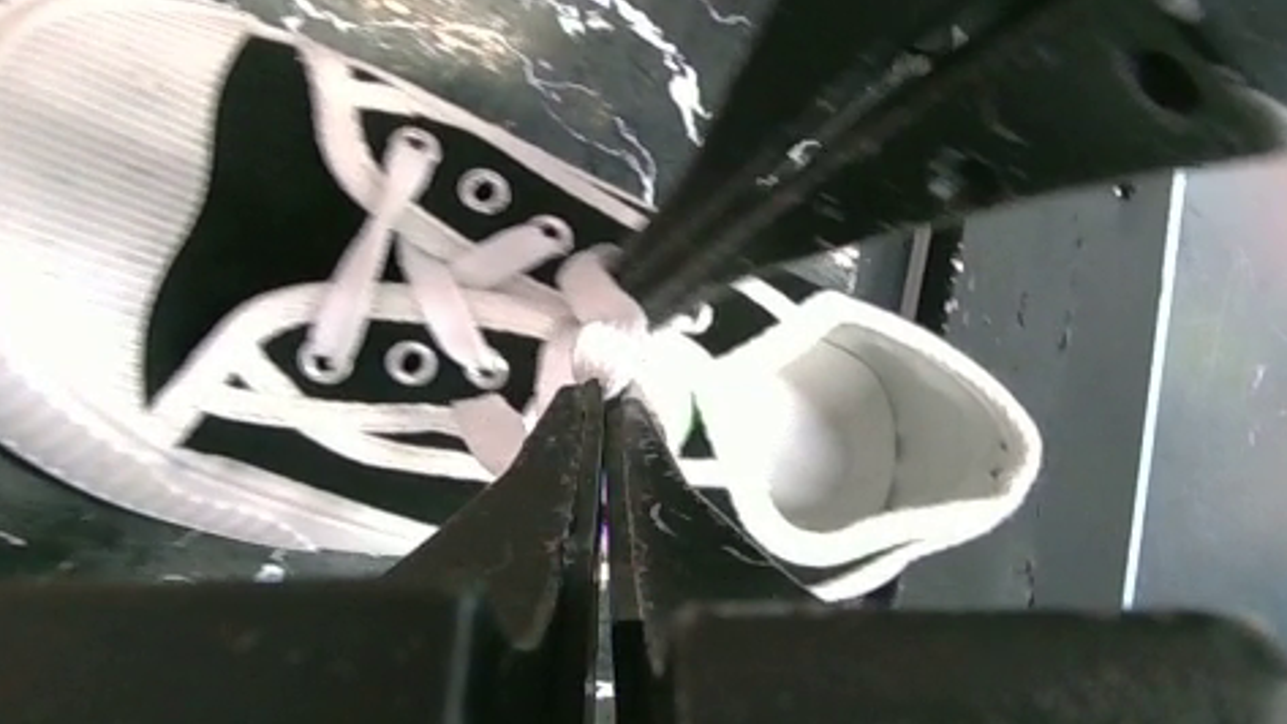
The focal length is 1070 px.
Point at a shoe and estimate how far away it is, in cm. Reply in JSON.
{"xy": [224, 273], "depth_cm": 18.7}
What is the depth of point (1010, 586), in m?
0.359
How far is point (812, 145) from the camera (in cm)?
13.7
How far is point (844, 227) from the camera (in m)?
0.139
